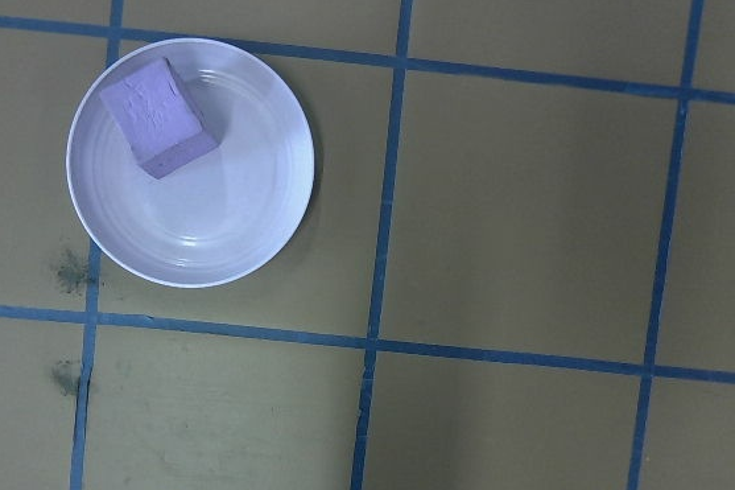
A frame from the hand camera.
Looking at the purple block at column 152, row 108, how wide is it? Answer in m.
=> 0.055 m.
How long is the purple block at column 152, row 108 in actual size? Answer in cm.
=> 7.8 cm.
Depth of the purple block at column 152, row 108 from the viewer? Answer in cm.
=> 45.1 cm.
